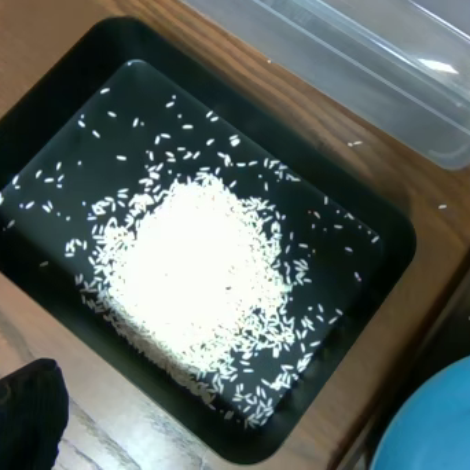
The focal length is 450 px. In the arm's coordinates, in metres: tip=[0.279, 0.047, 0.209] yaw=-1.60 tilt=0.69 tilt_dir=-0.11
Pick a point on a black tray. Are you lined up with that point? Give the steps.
Black tray: pixel (122, 58)
Going straight down, the gripper lands at: (250, 346)
Offset right in the image: about -0.103 m
Offset up in the image: about 0.212 m
Image right, in the arm's axes = (cos(yaw), sin(yaw)) = (cos(-1.60), sin(-1.60)) = (-0.029, -1.000)
Image up, in the arm's axes = (-sin(yaw), cos(yaw)) = (1.000, -0.029)
Move = offset right * image right + offset up * image up = -0.103 * (-0.029, -1.000) + 0.212 * (1.000, -0.029) = (0.215, 0.097) m
Goal = tip + move = (0.279, 0.047) + (0.215, 0.097) = (0.494, 0.144) m
Length of the move = sqrt(0.215^2 + 0.097^2) = 0.236 m
Lined up (within 0.02 m)? 0.236 >= 0.02, so no
